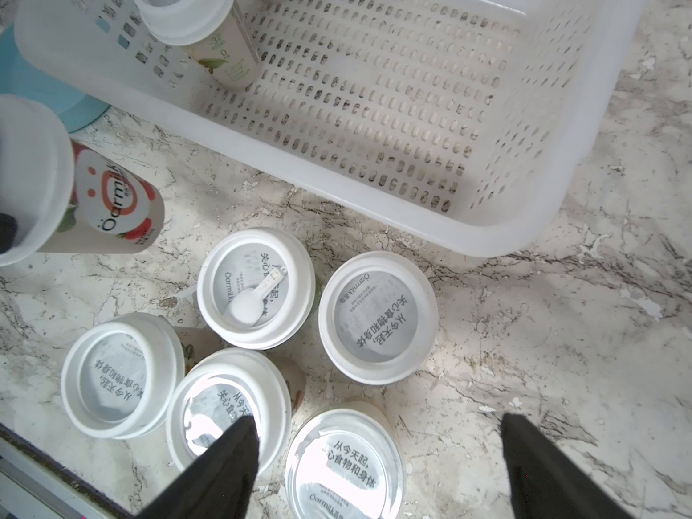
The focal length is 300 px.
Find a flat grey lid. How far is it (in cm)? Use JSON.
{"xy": [345, 472], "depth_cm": 17.4}
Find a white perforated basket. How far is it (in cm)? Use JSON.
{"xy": [406, 213], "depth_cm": 14.7}
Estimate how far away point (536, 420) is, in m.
0.221
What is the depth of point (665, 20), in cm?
25.4
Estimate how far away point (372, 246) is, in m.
0.252
